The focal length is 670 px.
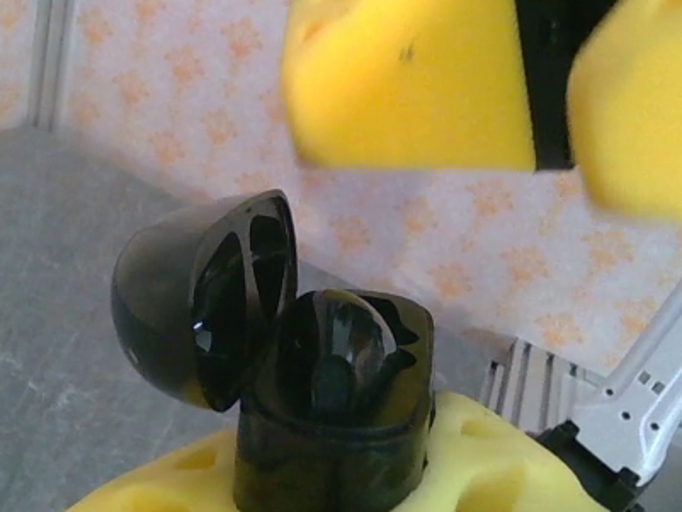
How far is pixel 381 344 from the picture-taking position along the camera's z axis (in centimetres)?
7.5

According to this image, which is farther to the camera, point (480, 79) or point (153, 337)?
point (480, 79)

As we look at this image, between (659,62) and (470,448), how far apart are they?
0.149 feet

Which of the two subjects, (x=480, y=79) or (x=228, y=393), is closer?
(x=228, y=393)

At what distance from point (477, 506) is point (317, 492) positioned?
1.9 cm

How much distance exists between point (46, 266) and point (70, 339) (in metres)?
0.11

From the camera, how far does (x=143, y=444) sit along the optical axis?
1.810 ft

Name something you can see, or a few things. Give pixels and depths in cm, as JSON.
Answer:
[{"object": "black case", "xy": [330, 461], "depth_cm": 6.5}]

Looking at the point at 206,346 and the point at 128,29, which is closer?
the point at 206,346

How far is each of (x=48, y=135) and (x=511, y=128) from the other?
907 mm

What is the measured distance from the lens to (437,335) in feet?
2.67

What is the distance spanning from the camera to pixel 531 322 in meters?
0.85

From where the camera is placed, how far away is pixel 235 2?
2.612ft

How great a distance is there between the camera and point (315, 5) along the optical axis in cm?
10.7

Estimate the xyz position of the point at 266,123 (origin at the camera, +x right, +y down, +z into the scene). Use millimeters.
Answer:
(-97, -171, 851)

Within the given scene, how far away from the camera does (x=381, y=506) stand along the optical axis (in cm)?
6.8

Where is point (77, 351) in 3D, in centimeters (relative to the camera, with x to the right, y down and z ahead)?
(-24.1, 8.7, 60.8)

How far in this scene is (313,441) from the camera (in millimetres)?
64
